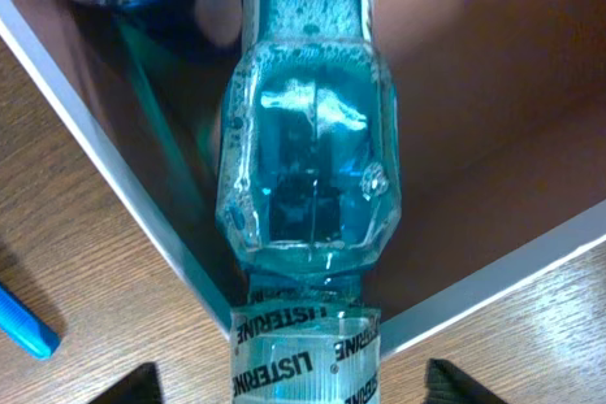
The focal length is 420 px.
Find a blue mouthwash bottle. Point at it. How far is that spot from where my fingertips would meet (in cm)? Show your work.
Where the fingertips would meet: pixel (294, 383), depth ~ 9.5 cm
Blue mouthwash bottle: pixel (307, 196), depth ~ 7.6 cm
Ahead = object depth - fingertip depth = 7.6 - 9.5 = -1.9 cm
Right of the fingertips ~ 0.2 cm
Down from the fingertips ~ -4.0 cm
Straight-line distance = sqrt(ahead**2 + right**2 + down**2) = sqrt((-1.9)**2 + 0.2**2 + (-4.0)**2) = 4.4 cm
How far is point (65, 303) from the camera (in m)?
0.196
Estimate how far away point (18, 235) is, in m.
0.186
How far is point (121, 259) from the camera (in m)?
0.191
